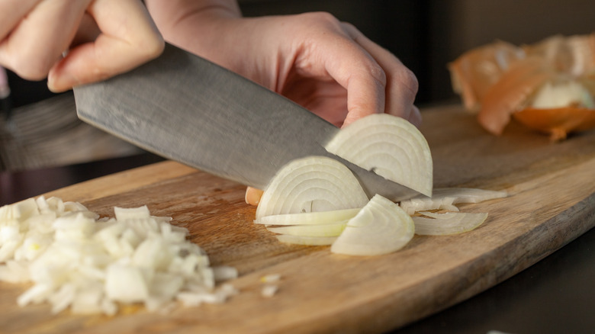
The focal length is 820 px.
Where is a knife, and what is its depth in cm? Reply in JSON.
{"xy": [214, 120], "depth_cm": 40.4}
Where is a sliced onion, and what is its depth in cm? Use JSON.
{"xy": [311, 188], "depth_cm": 40.0}
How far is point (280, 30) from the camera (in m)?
0.446
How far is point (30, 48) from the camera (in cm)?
35.2
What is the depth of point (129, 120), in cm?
39.5
